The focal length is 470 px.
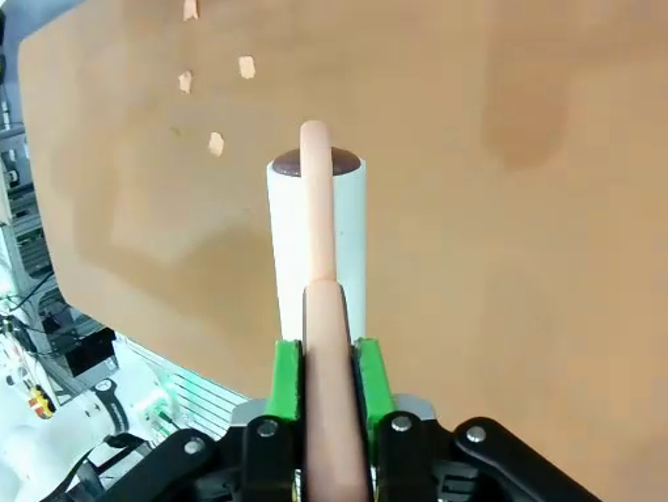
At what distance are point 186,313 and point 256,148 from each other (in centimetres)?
30.0

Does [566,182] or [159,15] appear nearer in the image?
[566,182]

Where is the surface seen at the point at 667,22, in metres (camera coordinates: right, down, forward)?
(0.224, -0.155, 0.237)

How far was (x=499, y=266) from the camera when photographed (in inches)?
14.65

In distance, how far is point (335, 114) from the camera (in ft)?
1.371

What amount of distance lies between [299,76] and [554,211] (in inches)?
10.13

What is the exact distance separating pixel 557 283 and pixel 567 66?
0.166m

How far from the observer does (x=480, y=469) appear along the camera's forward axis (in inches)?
3.92

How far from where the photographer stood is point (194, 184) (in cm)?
56.3

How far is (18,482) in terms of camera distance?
0.723 metres

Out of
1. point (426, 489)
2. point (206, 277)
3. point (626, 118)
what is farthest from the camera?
point (206, 277)

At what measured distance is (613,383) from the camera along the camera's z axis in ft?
1.108

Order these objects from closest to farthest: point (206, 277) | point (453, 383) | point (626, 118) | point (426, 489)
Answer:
point (426, 489)
point (626, 118)
point (453, 383)
point (206, 277)

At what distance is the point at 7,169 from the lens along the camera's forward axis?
1486mm

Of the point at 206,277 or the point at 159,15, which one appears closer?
the point at 159,15

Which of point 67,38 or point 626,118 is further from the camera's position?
point 67,38

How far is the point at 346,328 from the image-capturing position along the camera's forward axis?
0.530ft

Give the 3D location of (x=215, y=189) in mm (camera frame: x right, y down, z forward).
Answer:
(-139, -72, 544)

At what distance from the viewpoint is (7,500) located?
2.252 feet

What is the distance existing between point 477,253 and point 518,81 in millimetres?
142

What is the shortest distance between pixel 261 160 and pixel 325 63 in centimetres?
12.8

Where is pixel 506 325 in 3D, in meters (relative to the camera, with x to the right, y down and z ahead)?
(0.146, 0.063, 0.384)

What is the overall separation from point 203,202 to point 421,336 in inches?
11.98
